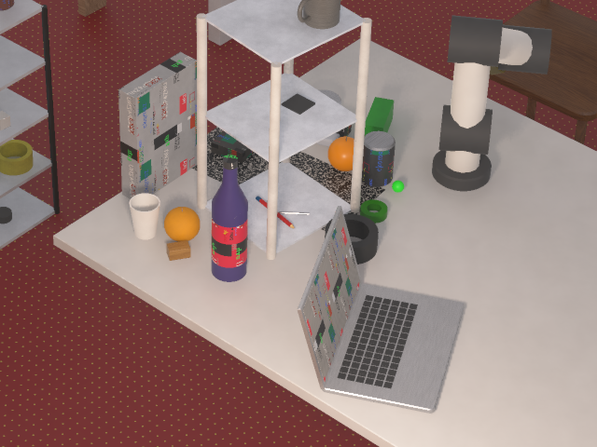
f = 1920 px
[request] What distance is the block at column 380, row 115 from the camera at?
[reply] 4.49 m
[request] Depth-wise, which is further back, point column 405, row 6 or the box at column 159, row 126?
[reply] point column 405, row 6
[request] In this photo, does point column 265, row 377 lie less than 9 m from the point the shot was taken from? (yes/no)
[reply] yes
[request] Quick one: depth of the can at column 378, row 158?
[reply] 4.31 m
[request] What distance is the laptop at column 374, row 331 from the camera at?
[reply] 3.97 m
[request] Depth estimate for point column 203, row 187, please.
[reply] 4.25 m
